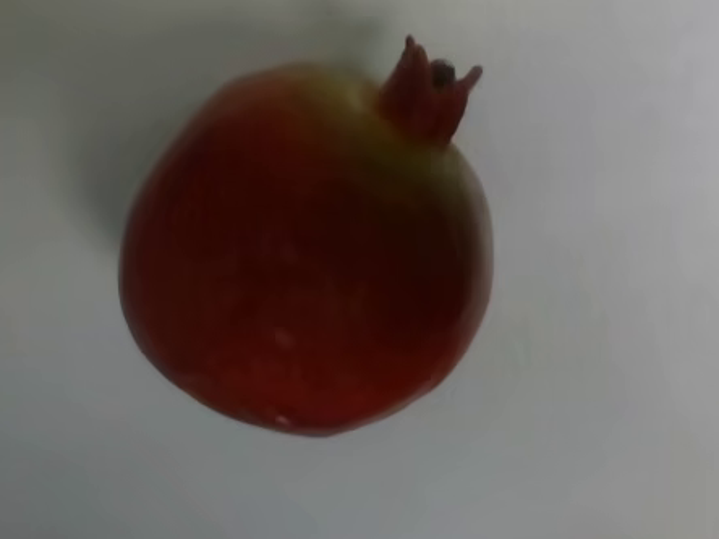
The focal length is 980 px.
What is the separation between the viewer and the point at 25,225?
0.805 ft

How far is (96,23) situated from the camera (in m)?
0.232

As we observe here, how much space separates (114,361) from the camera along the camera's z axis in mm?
256

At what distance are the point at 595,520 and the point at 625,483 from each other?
14 millimetres

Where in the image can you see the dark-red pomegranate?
[303, 245]

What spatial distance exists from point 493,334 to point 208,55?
0.098 m

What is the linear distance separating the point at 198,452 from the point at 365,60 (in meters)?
0.112

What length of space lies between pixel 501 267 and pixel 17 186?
0.121 metres

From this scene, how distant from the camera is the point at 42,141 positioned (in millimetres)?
240

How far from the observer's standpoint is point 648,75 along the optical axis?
23.0cm

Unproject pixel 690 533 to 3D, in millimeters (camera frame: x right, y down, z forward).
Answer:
(88, 71, 266)

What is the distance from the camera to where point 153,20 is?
0.231 meters

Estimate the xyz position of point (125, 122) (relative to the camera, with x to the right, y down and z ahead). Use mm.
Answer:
(-56, -35, 238)

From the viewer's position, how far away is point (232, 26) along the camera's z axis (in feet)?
0.758

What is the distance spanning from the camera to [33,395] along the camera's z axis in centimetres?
26.0
